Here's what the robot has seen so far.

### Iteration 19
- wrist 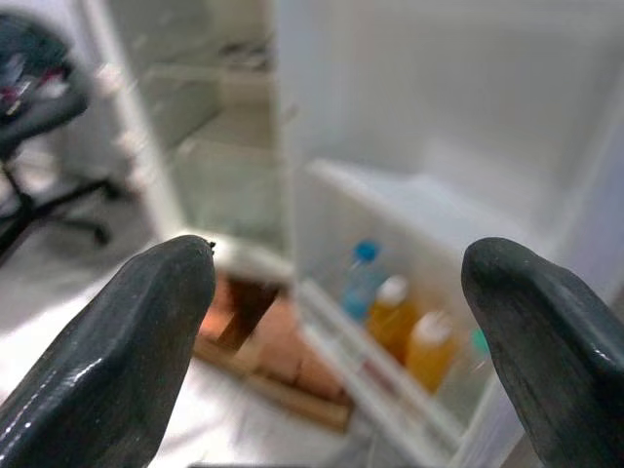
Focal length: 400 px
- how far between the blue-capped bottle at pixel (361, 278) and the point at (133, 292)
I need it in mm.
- Around 503 mm.
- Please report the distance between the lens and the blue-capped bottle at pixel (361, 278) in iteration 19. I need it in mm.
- 558 mm or so.

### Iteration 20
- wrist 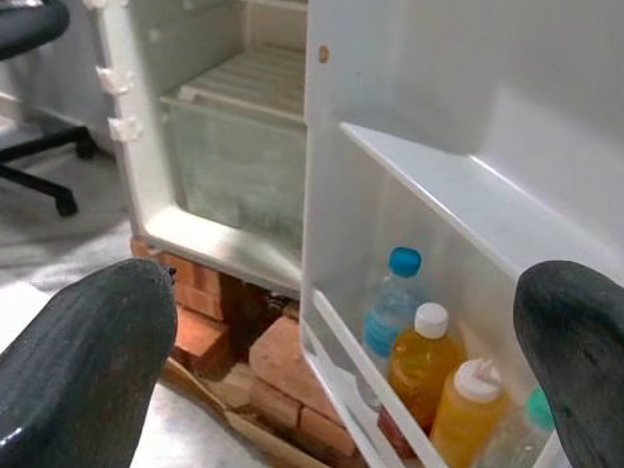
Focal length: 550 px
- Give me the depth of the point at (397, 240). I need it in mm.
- Roughly 557 mm from the viewpoint.
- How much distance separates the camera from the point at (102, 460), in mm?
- Depth: 71 mm.
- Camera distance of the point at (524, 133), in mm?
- About 404 mm from the camera.
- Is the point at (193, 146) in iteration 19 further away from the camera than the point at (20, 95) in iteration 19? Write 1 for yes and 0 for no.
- 0
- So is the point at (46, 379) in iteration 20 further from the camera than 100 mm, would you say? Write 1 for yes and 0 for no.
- 0
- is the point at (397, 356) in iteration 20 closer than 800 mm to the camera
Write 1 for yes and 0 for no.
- 1
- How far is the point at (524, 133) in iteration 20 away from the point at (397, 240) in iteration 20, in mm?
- It comes to 187 mm.
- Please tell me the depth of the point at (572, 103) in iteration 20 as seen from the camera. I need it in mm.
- The depth is 365 mm.
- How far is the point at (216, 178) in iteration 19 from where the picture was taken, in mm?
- That's 874 mm.
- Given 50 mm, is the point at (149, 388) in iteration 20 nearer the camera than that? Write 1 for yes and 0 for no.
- 0
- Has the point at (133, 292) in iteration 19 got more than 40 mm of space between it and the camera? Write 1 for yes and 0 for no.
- 1
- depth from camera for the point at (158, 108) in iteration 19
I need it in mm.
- Roughly 823 mm.
